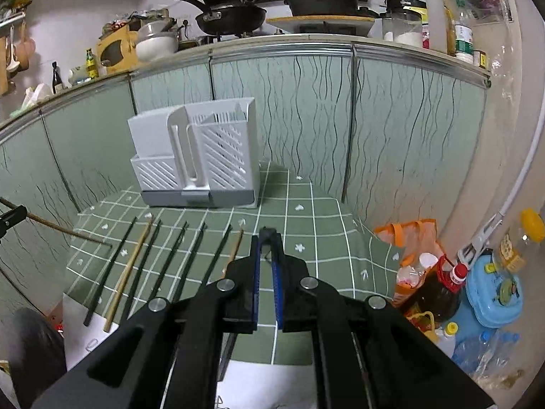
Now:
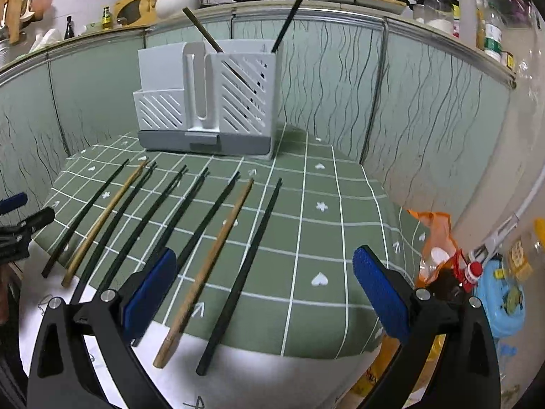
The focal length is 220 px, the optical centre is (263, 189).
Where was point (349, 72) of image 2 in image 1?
[324, 101]
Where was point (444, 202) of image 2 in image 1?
[430, 207]
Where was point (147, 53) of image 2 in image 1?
[136, 122]
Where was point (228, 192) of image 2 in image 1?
[223, 243]
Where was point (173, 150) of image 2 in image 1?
[173, 206]
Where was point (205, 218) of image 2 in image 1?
[209, 268]
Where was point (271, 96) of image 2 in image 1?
[247, 157]
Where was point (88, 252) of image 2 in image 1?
[120, 303]
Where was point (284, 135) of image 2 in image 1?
[268, 177]
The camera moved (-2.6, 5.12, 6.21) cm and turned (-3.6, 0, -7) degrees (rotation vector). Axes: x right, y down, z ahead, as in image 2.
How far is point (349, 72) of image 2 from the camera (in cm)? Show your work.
Match in image 1: (324, 101)
Lens distortion: too large to triangulate
Depth by eye ≈ 49.3 cm
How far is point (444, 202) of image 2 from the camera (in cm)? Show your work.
Match in image 1: (430, 207)
Lens distortion: too large to triangulate
Depth by eye ≈ 53.1 cm
